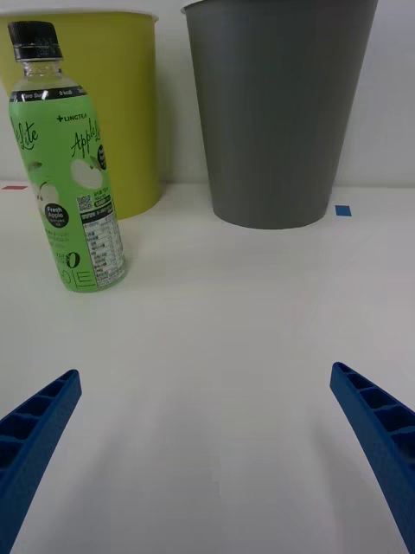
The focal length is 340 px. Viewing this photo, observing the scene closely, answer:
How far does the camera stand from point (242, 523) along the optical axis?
0.16 meters

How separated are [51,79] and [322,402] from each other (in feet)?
0.92

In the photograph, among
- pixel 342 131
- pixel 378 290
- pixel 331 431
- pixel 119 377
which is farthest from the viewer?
pixel 342 131

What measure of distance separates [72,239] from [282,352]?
19.2 cm

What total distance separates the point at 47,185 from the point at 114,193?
19.1 cm

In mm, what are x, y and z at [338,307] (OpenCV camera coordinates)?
(111, 25, 285)

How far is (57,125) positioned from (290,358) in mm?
232

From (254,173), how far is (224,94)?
0.09 meters

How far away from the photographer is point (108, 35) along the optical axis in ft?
1.14

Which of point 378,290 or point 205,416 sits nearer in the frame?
point 205,416

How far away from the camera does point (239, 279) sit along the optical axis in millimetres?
329

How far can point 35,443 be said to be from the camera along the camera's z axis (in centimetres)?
10.3

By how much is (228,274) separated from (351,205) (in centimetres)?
24.8

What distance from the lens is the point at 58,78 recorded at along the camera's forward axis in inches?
9.32

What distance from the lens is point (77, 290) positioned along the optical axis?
0.32 m

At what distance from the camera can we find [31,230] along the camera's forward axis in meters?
0.45

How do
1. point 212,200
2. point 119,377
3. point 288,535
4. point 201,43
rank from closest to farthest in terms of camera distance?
point 288,535
point 119,377
point 201,43
point 212,200

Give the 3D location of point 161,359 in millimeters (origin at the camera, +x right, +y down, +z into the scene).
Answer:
(-33, 59, 245)

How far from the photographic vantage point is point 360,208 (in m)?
0.46

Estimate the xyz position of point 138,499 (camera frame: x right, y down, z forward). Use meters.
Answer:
(-0.034, 0.110, 0.167)

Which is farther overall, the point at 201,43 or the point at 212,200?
the point at 212,200

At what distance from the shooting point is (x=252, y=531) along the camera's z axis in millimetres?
153

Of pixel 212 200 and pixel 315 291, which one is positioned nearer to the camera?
pixel 315 291
